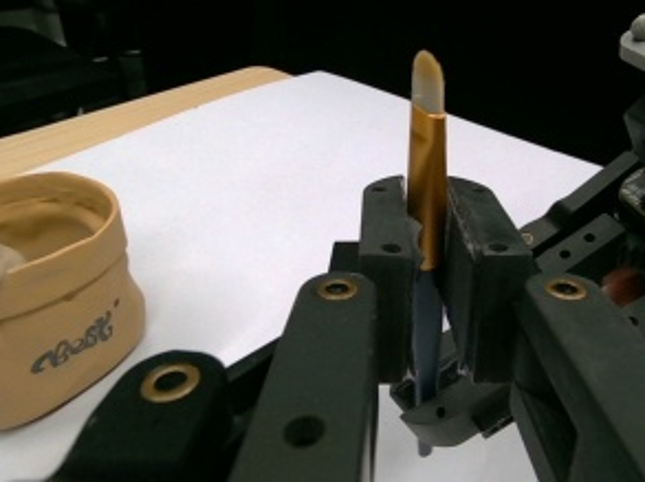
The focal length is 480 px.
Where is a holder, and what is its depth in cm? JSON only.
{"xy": [25, 307], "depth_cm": 17.2}
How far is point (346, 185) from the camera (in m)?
0.387
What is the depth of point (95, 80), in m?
1.019
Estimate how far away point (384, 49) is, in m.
1.125
